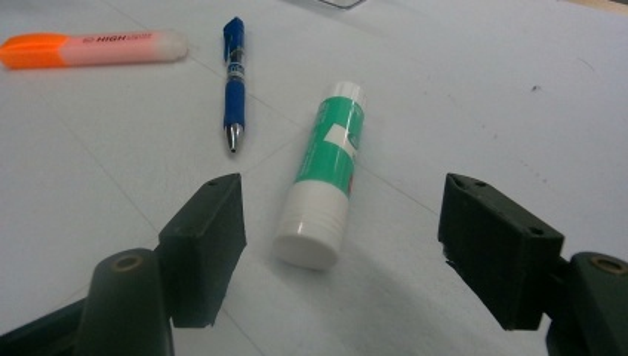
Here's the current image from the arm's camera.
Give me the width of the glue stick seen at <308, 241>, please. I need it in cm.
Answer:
Close to 2.2 centimetres.
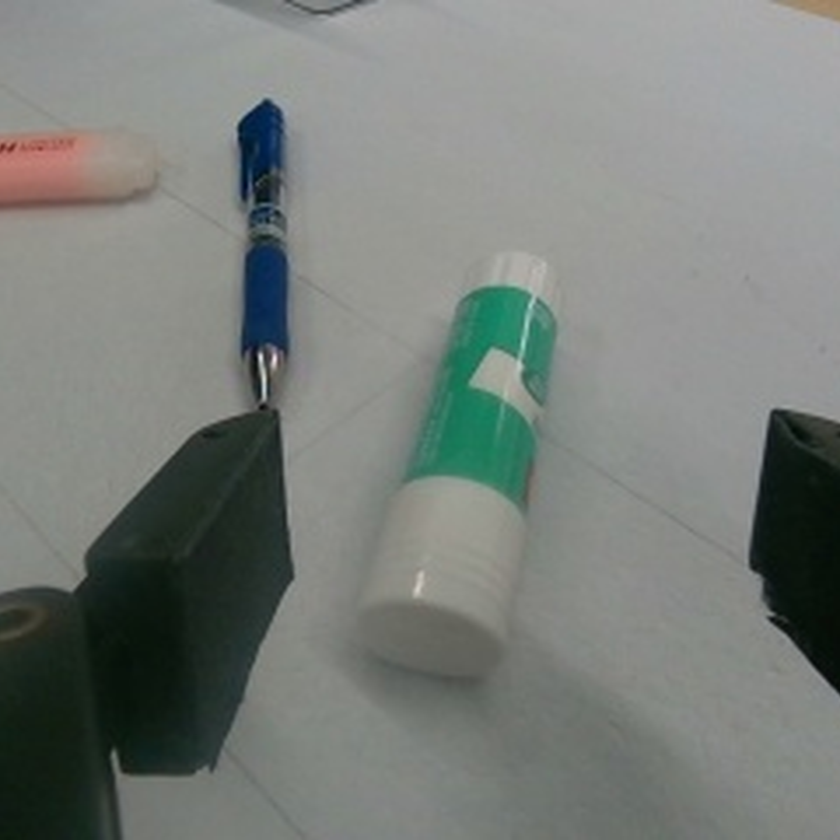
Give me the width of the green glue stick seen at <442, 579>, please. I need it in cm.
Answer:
Close to 2.2 centimetres.
